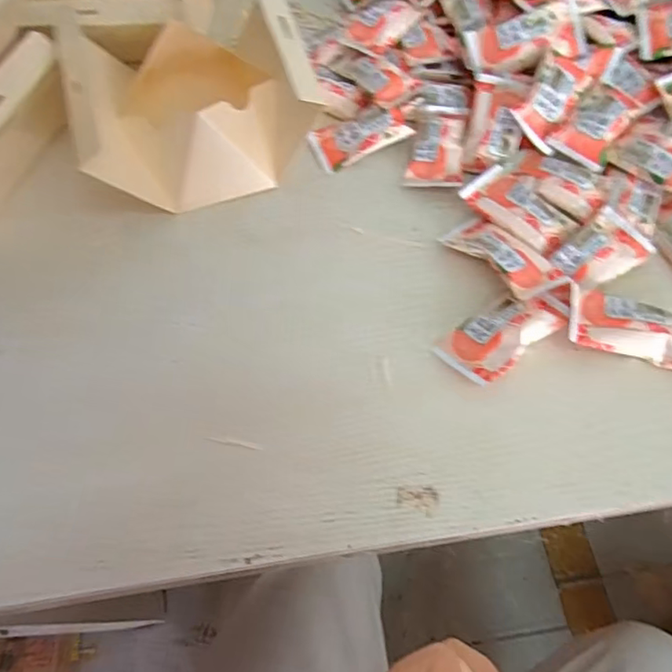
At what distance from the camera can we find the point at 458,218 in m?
0.366

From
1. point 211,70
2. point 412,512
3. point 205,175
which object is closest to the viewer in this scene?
point 412,512

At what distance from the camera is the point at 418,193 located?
1.244ft

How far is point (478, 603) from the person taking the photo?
0.878 metres

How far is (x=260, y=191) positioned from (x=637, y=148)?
0.252m

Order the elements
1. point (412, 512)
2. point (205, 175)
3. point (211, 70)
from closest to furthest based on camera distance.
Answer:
point (412, 512) < point (205, 175) < point (211, 70)

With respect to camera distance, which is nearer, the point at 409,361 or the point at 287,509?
the point at 287,509

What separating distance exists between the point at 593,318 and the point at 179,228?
268 millimetres

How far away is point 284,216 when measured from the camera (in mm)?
375

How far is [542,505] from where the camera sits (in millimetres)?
281

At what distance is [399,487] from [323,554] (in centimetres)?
5.1

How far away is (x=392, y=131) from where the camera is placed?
38.9cm

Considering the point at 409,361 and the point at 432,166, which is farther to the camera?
the point at 432,166

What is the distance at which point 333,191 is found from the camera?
0.385m

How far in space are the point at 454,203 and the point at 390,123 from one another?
0.245ft

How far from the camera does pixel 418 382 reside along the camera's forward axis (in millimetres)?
314

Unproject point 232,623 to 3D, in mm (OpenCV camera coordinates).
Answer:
(-86, 241, 463)

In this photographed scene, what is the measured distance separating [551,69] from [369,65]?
127 mm

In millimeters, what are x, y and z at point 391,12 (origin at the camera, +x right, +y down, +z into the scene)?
(42, -244, 418)

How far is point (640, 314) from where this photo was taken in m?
0.312

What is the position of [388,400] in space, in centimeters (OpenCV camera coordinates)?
(3.0, 3.6, 31.0)

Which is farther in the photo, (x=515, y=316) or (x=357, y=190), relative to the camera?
(x=357, y=190)

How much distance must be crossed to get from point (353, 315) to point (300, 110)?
16.1 centimetres
